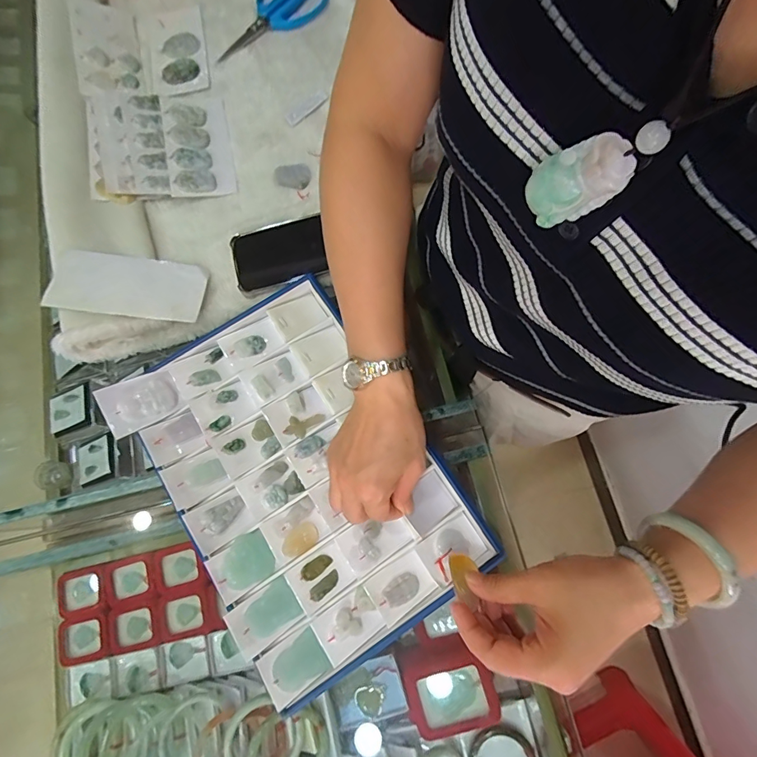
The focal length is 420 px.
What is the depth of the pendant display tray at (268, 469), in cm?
41.8
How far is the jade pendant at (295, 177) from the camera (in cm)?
52.9
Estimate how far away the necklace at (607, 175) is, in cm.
18.3
